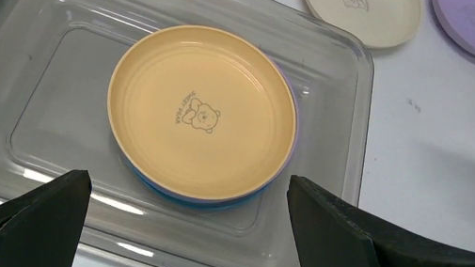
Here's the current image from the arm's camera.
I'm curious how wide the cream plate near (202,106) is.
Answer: about 19.5 centimeters
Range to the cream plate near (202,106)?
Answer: about 40.1 centimeters
